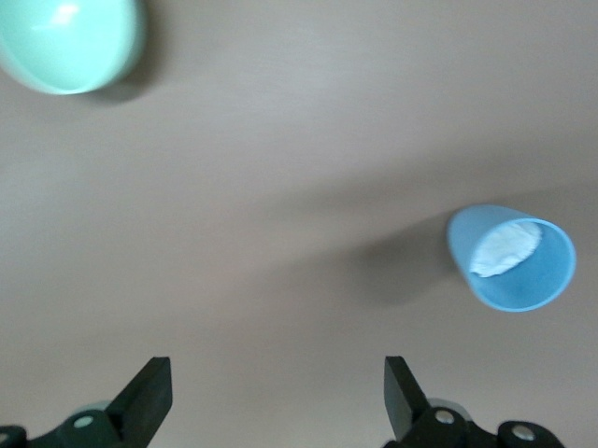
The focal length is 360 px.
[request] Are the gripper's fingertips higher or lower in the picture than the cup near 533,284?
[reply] Lower.
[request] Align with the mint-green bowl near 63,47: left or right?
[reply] left
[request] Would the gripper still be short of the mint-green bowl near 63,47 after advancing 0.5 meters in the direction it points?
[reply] No.
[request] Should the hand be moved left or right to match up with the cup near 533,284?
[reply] right
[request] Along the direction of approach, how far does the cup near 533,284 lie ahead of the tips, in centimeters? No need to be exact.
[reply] 14
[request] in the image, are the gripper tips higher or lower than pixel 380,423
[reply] Higher.
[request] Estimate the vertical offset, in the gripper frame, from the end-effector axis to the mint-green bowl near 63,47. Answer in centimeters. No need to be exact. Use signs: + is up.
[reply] 22
